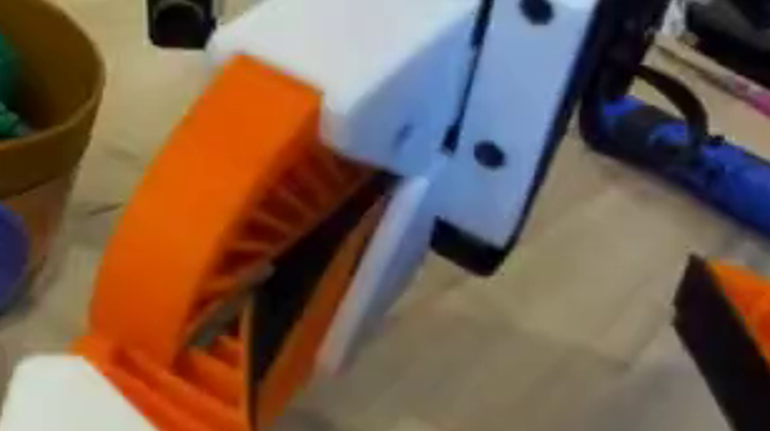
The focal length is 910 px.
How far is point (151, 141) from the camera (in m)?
0.509
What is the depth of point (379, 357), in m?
0.422
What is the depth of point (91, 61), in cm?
36.3
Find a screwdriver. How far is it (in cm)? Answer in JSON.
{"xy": [751, 186], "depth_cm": 62.6}
